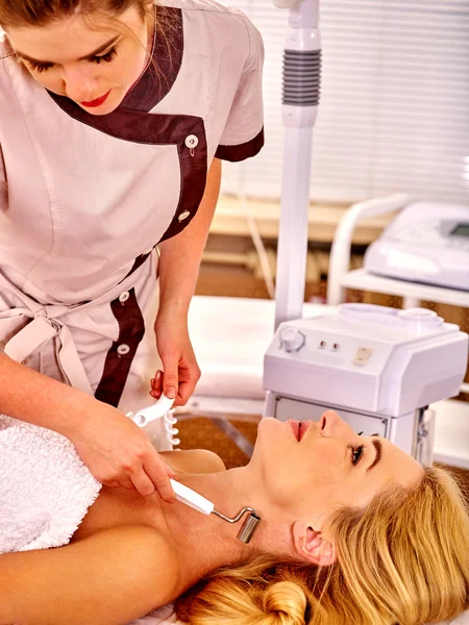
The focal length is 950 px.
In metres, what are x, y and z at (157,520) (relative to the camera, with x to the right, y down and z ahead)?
(-0.13, 0.35, 1.60)

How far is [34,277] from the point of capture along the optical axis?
1.63 m

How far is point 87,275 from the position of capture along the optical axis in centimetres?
164

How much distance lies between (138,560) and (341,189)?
9.34ft

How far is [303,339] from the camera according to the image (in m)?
2.04

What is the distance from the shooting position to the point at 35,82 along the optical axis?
1413 millimetres

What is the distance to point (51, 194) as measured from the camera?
149 cm

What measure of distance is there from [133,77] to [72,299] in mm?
502

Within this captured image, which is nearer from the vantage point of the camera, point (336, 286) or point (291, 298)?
point (291, 298)

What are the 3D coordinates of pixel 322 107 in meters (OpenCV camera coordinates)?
(0.37, -0.86, 3.96)

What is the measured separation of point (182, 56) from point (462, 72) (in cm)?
252

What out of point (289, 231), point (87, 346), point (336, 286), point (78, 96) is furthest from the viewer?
point (336, 286)

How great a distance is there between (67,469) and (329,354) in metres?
0.67

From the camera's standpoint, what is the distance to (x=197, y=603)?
152 cm

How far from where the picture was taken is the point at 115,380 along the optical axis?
1.83 m

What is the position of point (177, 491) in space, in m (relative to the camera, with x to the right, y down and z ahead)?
(-0.09, 0.28, 1.48)

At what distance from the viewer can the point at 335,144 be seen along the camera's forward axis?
3.99 meters

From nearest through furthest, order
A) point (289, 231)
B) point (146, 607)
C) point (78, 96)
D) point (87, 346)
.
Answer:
1. point (78, 96)
2. point (146, 607)
3. point (87, 346)
4. point (289, 231)

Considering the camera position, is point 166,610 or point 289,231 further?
point 289,231

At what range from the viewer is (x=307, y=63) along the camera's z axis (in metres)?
1.99

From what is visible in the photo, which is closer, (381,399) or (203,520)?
(203,520)

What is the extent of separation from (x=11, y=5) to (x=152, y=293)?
842 mm

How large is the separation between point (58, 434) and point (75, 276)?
28 cm
